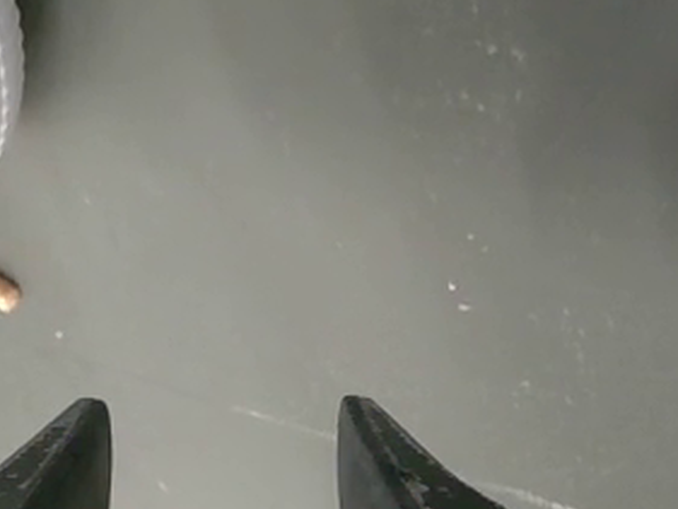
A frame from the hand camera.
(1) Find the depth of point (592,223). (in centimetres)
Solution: 16 cm
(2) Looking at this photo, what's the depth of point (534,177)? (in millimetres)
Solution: 166 mm
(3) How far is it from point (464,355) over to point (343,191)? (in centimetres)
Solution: 4 cm
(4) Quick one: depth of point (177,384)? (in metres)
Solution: 0.29 m
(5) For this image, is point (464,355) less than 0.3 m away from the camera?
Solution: yes
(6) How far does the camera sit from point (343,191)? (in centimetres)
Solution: 19 cm
